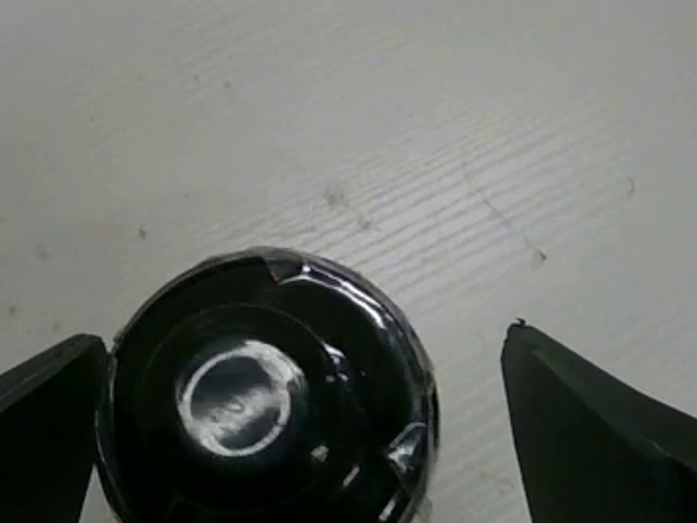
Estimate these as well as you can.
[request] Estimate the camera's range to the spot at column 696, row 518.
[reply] Roughly 7.1 cm
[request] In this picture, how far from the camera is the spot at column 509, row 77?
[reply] Roughly 25.5 cm
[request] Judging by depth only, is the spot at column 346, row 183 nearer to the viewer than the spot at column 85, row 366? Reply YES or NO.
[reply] NO
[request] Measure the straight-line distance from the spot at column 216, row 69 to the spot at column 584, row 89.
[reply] Roughly 12.1 cm
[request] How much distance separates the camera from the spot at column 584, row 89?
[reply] Roughly 25.5 cm
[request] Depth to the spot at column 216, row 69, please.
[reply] Roughly 25.1 cm
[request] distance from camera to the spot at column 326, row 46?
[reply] Roughly 25.4 cm
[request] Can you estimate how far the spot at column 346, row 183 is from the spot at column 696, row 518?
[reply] Roughly 18.4 cm
